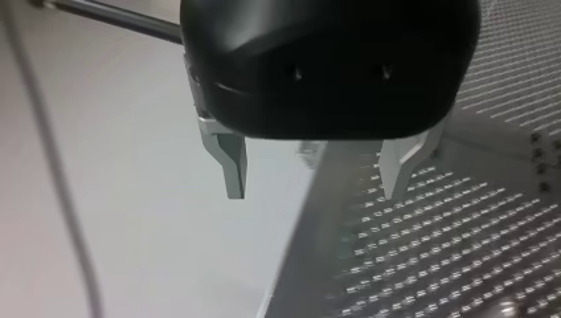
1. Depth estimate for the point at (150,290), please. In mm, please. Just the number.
327
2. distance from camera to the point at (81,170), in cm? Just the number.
40.3
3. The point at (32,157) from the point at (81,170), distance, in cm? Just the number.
5.2
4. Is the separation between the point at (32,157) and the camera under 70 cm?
Yes
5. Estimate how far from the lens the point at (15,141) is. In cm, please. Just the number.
41.5
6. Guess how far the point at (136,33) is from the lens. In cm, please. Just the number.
58.1
